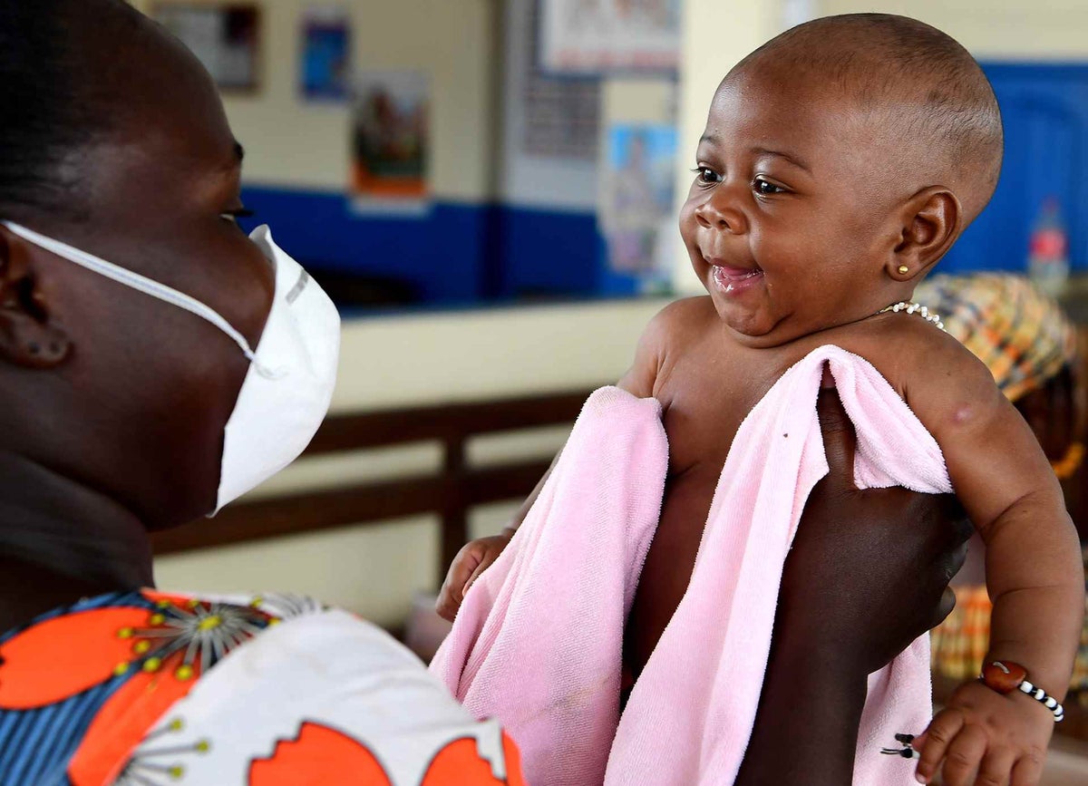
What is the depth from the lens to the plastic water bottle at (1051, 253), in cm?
490.2
